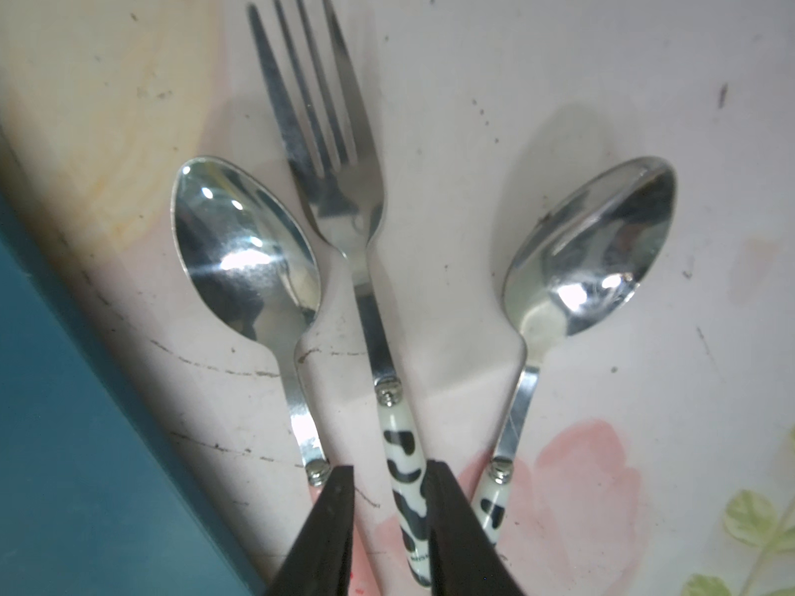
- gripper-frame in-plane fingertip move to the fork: left: 14 mm; up: 72 mm
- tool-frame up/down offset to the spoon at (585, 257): up: 59 mm
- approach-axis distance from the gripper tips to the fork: 30 mm
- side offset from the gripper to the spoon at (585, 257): right: 48 mm
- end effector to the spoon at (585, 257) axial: 14 mm
